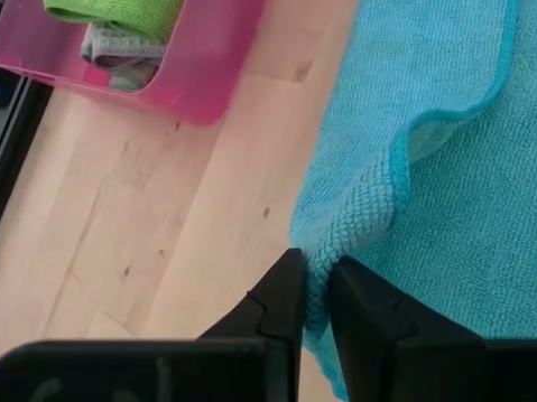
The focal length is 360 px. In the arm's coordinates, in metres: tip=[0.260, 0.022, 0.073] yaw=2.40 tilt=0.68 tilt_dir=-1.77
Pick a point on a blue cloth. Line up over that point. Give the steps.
Blue cloth: at (507, 245)
Going straight down, the gripper lands at: (366, 274)
Error right in the picture ≈ 0.064 m
Error up in the picture ≈ 0.012 m
Picture right, in the arm's axes = (cos(yaw), sin(yaw)) = (cos(2.40), sin(2.40)) = (-0.737, 0.675)
Picture up, in the arm's axes = (-sin(yaw), cos(yaw)) = (-0.675, -0.737)
Move = error right × picture right + error up × picture up = 0.064 × (-0.737, 0.675) + 0.012 × (-0.675, -0.737) = (-0.055, 0.034) m
New position = tip + move = (0.260, 0.022) + (-0.055, 0.034) = (0.205, 0.056) m
Length of the move = √((-0.055)² + 0.034²) = 0.065 m
Lined up already (within 0.02 m)? 0.065 ≥ 0.02, so no
